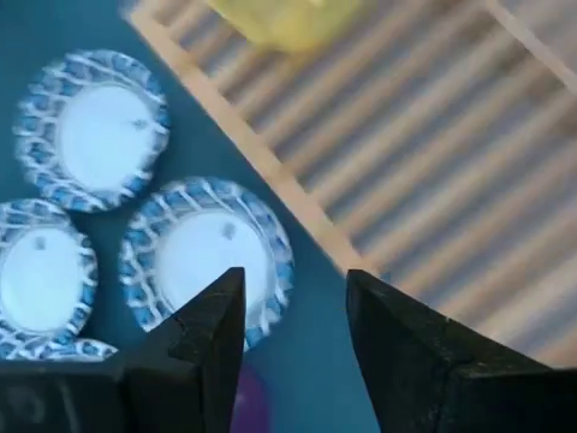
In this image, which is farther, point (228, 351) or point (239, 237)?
point (239, 237)

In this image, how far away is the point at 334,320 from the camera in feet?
1.373

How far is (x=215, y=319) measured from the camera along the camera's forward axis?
7.3 centimetres

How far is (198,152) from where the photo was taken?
435mm

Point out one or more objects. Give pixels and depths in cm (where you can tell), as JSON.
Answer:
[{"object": "patterned bowls", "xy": [206, 255], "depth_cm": 42.7}, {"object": "slats", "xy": [448, 156]}]

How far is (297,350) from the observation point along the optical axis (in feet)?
1.370

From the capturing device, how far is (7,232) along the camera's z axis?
427 mm

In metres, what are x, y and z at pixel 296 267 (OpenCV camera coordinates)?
(0.007, 0.055, 0.423)

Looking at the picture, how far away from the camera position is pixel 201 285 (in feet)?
1.398

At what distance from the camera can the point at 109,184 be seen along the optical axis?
1.388ft

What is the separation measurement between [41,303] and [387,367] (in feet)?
1.528

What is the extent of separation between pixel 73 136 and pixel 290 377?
1.200 feet

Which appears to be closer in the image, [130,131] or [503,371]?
[503,371]

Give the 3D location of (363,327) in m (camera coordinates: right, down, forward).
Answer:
(0.017, 0.026, 0.091)

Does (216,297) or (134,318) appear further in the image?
(134,318)

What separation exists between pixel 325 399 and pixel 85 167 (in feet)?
1.211

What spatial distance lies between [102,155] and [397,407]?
1.433ft

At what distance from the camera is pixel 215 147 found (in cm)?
43.5
